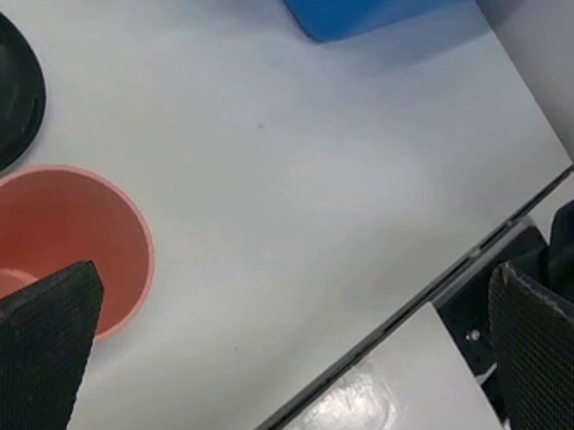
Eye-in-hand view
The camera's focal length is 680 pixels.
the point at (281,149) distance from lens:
57.3 cm
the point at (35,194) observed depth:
33.8 cm
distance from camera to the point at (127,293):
33.7 cm
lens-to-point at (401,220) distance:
62.3 cm
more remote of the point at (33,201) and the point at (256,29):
the point at (256,29)
